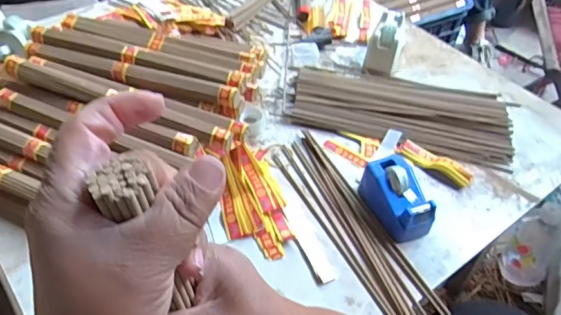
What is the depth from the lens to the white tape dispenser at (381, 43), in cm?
78.3
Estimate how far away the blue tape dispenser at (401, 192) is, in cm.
56.4
